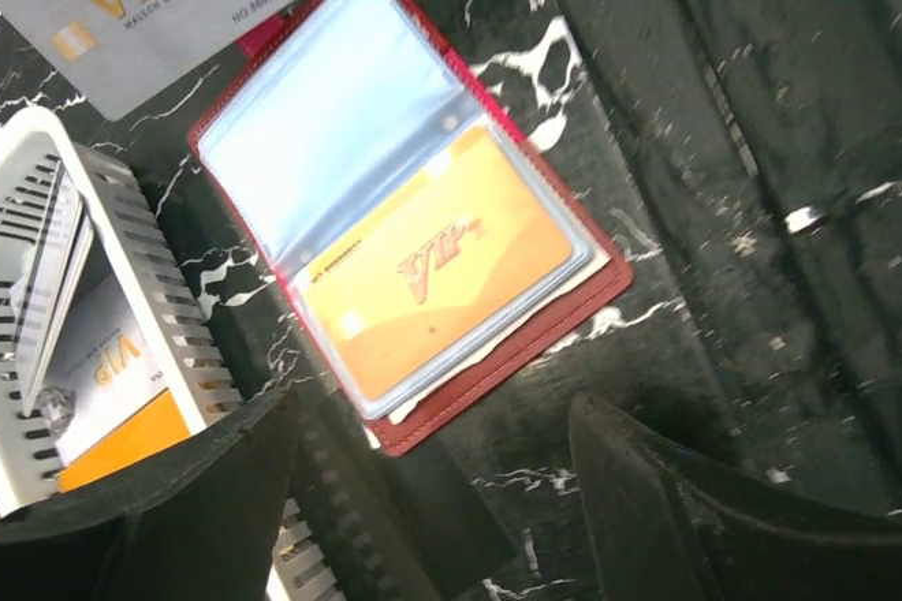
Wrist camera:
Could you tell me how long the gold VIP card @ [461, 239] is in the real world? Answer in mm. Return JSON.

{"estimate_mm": 86}

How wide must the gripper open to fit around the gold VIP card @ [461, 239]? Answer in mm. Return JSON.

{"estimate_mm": 53}

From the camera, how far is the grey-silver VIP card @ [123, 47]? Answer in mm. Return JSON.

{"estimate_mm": 193}

